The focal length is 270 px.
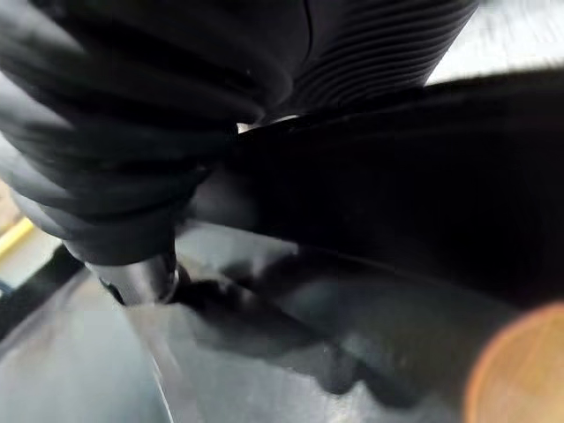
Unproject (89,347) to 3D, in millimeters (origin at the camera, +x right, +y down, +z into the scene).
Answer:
(-101, 71, 133)

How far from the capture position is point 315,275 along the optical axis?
0.099 metres

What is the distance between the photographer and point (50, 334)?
0.156 metres

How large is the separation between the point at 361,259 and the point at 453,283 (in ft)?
0.092

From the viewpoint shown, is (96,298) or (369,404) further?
(96,298)

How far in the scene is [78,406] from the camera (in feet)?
0.355

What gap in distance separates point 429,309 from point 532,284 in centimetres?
2.6

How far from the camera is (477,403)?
0.189ft

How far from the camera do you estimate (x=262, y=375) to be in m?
0.083

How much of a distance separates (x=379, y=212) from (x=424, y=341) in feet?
0.132

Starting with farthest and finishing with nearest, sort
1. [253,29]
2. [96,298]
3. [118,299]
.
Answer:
[96,298], [118,299], [253,29]

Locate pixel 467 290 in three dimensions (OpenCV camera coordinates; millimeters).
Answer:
(52, 22, 76)

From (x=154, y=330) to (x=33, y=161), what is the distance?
96 mm

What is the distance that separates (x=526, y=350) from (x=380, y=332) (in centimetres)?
3.2

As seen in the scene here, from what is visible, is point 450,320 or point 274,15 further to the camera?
point 450,320

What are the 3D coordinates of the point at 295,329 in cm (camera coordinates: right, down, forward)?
(0.4, 4.0, 8.9)

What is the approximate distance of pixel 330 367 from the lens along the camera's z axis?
0.076 meters

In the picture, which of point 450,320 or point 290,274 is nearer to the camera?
point 450,320

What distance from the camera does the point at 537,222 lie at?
7.2 centimetres

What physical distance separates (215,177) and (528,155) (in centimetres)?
10.5

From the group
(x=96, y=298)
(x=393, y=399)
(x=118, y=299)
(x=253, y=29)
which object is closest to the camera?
(x=253, y=29)

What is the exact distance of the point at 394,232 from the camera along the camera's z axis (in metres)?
0.089

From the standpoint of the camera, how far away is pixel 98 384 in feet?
0.369
